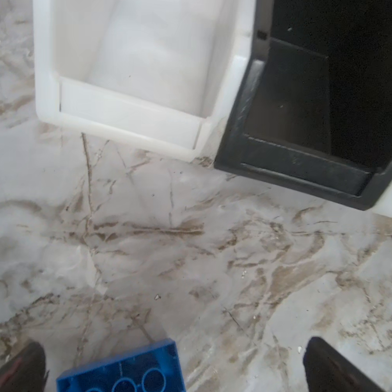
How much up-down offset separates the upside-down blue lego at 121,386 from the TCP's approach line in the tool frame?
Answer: Down 5.8 centimeters.
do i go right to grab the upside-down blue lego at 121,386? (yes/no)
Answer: No.
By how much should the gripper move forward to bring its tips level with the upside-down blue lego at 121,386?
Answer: 2.6 centimeters.
